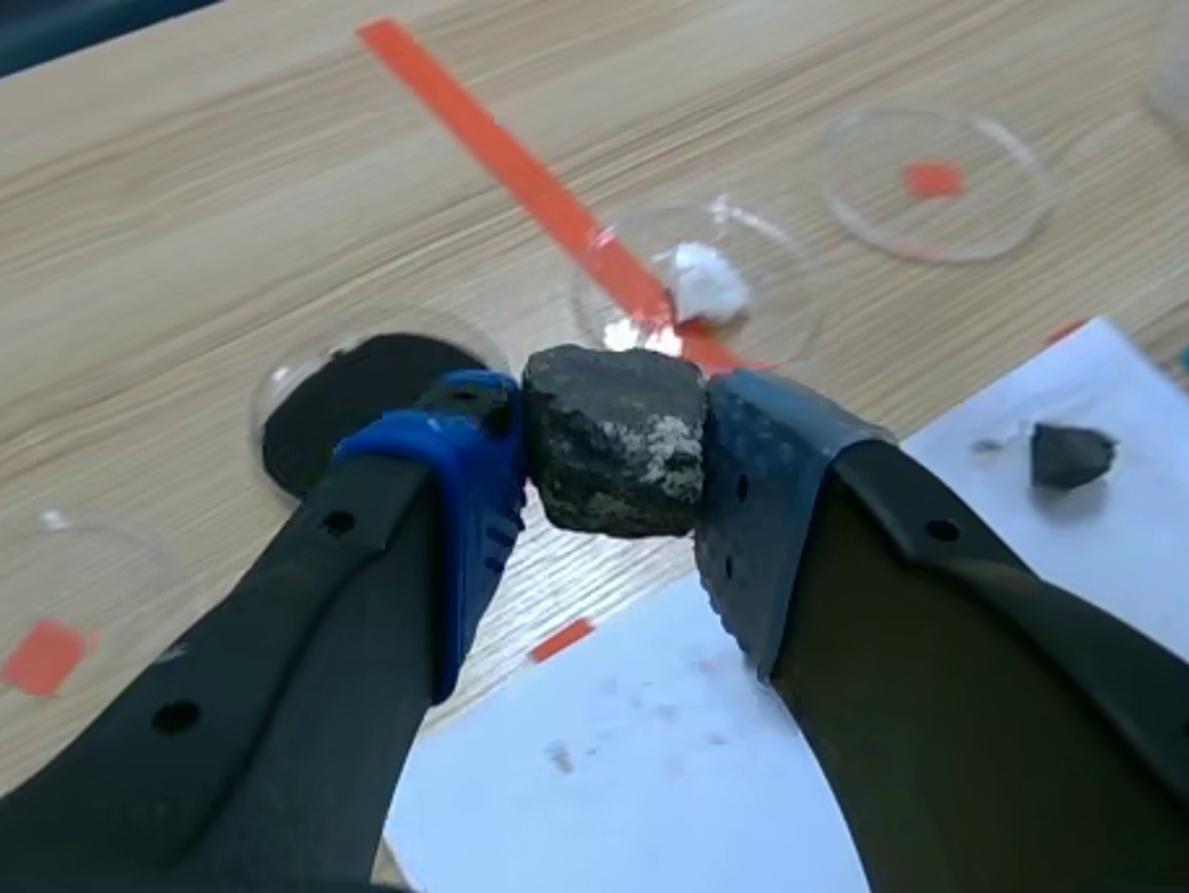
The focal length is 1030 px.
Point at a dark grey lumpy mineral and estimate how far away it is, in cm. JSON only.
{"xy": [615, 417], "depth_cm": 13.8}
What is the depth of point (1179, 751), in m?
0.071
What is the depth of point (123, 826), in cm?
6.7
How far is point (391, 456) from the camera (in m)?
0.114
